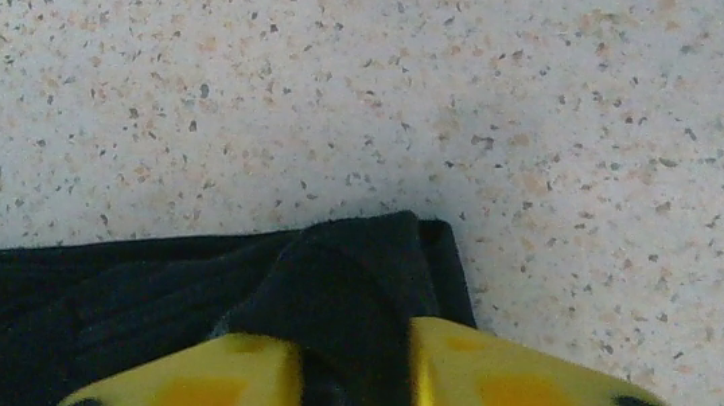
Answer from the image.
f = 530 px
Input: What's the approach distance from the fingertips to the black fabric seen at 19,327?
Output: about 0.053 meters
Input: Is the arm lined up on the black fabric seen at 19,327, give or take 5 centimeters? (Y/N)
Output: N
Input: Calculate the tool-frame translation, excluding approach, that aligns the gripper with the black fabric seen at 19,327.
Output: left 0.104 meters / down 0.050 meters
